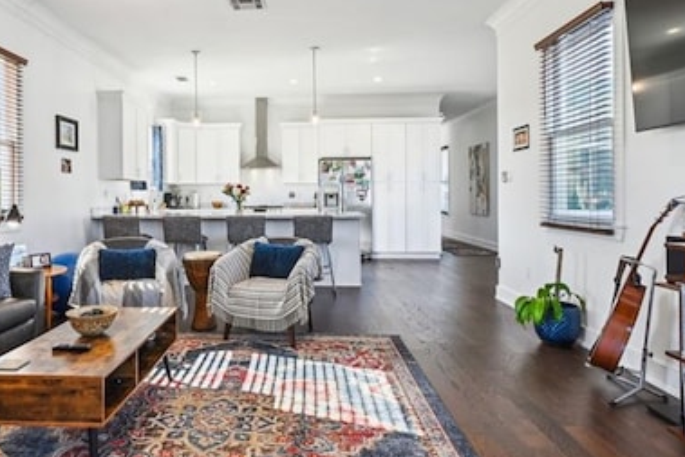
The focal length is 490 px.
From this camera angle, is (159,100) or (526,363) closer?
(526,363)

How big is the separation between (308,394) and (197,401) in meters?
0.62

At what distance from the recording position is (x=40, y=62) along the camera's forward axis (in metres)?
4.42

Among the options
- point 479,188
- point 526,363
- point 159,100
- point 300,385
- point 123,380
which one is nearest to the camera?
point 123,380

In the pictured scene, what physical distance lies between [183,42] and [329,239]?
292 cm

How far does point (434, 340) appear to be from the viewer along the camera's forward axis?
4071 millimetres

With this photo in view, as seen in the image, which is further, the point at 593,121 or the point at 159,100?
the point at 159,100

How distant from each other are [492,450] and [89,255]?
3.12 metres

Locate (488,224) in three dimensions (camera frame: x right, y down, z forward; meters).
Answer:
(2.78, -0.12, 10.29)

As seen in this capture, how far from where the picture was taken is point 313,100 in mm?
8702

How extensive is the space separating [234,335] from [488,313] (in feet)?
8.01

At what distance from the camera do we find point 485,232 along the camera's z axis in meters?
10.5

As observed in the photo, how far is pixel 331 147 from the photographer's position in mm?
8726

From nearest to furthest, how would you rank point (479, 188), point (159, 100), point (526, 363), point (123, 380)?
point (123, 380) → point (526, 363) → point (159, 100) → point (479, 188)

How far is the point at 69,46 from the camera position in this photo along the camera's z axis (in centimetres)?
494

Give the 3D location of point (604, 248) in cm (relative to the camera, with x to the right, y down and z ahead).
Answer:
(177, 11, 377)

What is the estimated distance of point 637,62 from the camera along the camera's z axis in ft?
10.2

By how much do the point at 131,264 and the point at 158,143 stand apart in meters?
4.46

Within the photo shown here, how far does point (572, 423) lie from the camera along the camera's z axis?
9.10ft

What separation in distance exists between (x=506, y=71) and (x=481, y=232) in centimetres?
580

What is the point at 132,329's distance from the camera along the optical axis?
250 centimetres

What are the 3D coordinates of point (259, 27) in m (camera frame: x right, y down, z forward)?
(-0.93, -2.21, 5.20)

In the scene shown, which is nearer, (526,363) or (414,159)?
(526,363)
